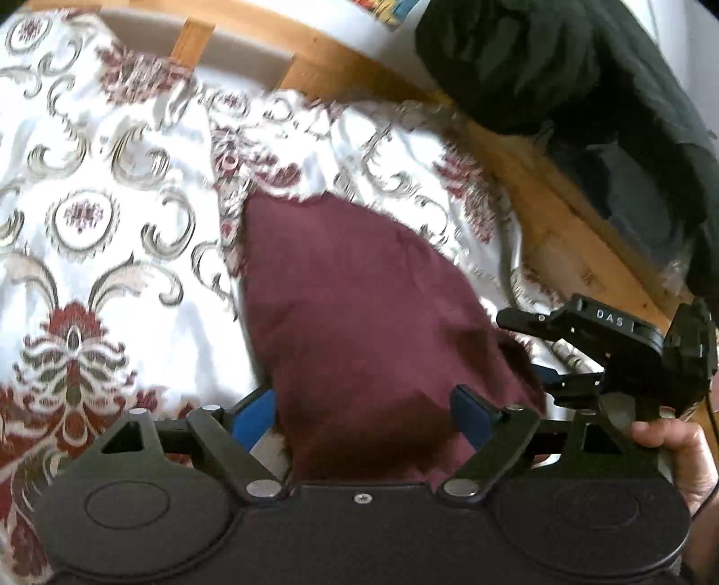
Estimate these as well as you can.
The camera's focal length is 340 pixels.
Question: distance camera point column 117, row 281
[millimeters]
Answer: ~179 millimeters.

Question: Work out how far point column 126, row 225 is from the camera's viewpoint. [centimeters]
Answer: ~20.0 centimeters.

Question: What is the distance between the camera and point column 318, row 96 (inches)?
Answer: ~19.0 inches.

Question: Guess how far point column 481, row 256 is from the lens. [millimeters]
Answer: ~457 millimeters.

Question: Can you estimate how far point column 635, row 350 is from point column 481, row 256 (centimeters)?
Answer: ~30.4 centimeters.

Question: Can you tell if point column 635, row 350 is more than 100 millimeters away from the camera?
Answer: Yep.

